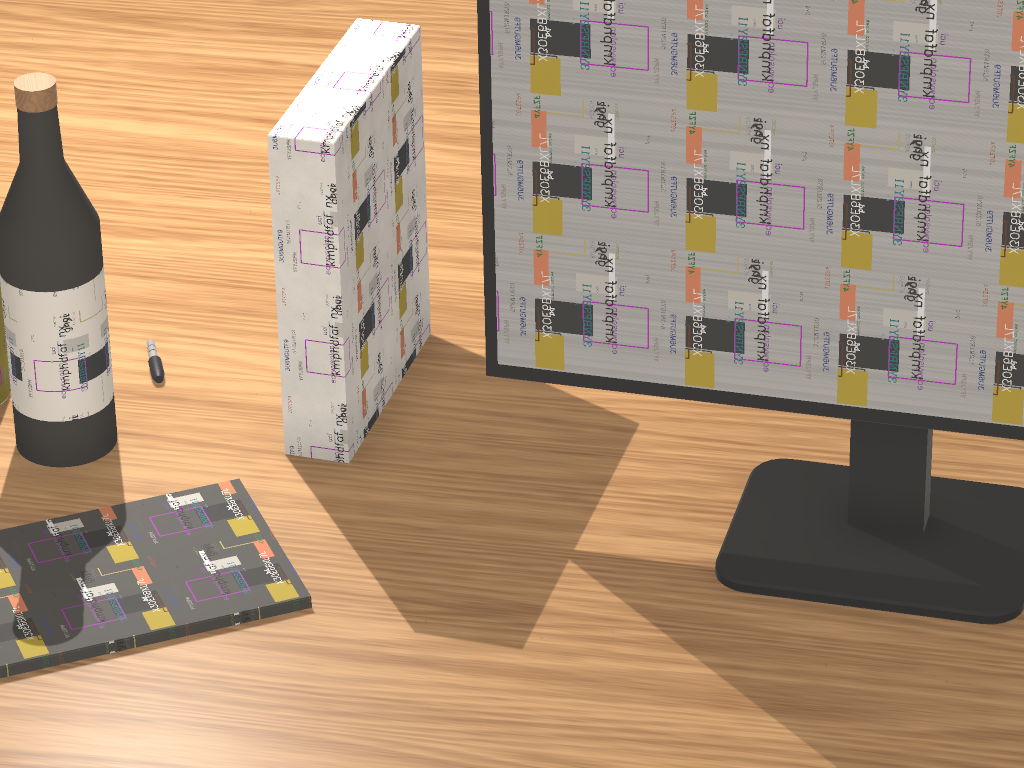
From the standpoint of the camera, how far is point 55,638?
2.704m

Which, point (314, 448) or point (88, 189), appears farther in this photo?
point (88, 189)

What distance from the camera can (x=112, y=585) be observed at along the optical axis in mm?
2759

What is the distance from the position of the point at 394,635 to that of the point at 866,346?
1.261 ft

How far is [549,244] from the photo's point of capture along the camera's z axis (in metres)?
2.743

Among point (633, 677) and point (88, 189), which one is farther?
point (88, 189)

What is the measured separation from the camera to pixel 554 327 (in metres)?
2.776

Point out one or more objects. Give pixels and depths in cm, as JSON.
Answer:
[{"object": "box", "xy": [350, 238], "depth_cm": 283.8}, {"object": "monitor", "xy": [779, 258], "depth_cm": 270.0}]

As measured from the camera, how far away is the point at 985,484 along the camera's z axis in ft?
9.353

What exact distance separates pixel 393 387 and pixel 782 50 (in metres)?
0.515

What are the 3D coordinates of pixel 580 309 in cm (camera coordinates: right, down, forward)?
(4.8, -5.3, 276.3)

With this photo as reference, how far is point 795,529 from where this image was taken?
280.4 cm

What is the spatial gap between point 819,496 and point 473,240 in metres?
0.484

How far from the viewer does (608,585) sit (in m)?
2.764

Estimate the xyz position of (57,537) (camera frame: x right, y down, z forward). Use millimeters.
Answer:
(-327, 110, 2813)

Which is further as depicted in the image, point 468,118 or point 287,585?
point 468,118

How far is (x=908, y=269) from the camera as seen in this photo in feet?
8.788

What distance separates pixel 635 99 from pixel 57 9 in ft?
3.491
